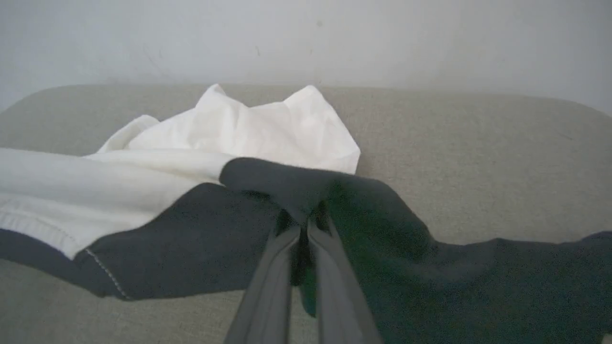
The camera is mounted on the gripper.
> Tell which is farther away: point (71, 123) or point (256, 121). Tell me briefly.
Between point (256, 121) and point (71, 123), the one that lies farther from the camera is point (71, 123).
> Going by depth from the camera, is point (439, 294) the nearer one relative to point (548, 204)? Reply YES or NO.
YES
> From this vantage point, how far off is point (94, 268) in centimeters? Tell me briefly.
From the viewpoint of this photo, point (94, 268) is 9.7 cm away.
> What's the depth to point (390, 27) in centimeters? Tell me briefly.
From the lens, point (390, 27) is about 38.7 cm away.
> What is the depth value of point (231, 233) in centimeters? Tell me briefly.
The camera sees point (231, 233) at a depth of 10.4 cm.
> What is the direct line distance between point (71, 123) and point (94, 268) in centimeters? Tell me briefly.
The 3D distance between point (71, 123) and point (94, 268) comes to 39.2 cm.
